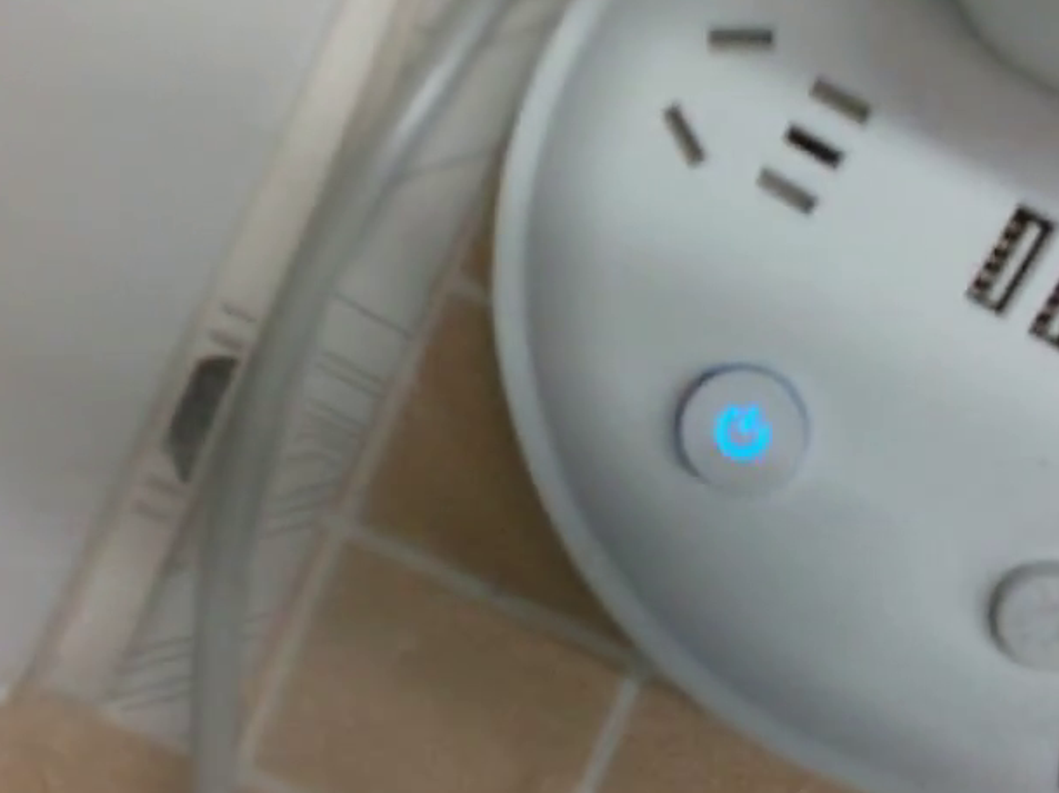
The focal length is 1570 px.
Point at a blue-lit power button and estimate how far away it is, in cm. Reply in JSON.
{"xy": [742, 419], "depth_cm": 21.2}
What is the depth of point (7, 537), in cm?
19.6
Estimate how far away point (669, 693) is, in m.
0.23
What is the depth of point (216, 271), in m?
0.20
